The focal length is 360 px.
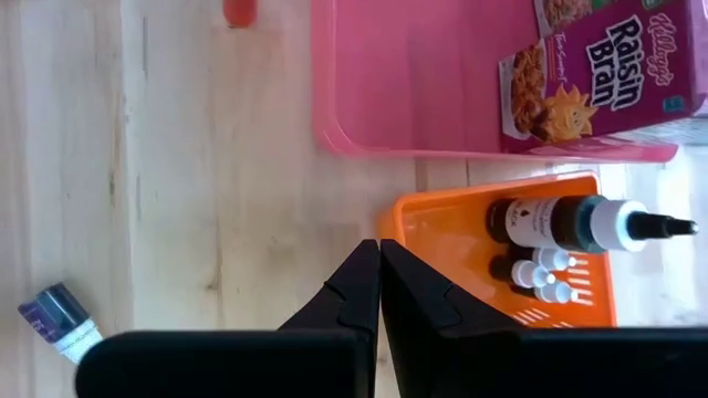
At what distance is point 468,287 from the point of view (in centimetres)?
26.4

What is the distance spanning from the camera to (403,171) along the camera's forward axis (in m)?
0.253

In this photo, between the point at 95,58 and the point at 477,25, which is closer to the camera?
the point at 95,58

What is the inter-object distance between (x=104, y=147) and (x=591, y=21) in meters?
0.284

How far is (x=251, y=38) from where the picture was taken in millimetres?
221

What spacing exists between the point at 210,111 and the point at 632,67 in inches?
9.17

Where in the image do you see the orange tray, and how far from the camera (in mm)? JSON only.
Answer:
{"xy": [448, 234], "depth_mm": 260}

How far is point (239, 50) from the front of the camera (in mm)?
219

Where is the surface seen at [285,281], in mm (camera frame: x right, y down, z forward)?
(-41, 52, 223)

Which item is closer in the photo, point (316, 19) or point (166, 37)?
point (166, 37)

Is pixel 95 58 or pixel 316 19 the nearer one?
pixel 95 58

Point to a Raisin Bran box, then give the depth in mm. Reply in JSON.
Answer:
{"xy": [597, 77], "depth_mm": 206}

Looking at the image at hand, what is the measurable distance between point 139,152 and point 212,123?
4.2 cm

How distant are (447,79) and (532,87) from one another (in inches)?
2.31

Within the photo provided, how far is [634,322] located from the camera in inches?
12.82

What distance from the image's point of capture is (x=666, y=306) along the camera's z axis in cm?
34.1

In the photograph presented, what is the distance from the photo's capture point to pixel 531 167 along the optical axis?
0.956ft

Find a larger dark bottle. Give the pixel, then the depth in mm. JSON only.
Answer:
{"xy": [570, 224], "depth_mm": 203}

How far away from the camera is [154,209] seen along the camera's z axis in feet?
0.655

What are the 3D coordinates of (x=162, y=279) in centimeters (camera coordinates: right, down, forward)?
(-10.6, 4.6, 20.0)
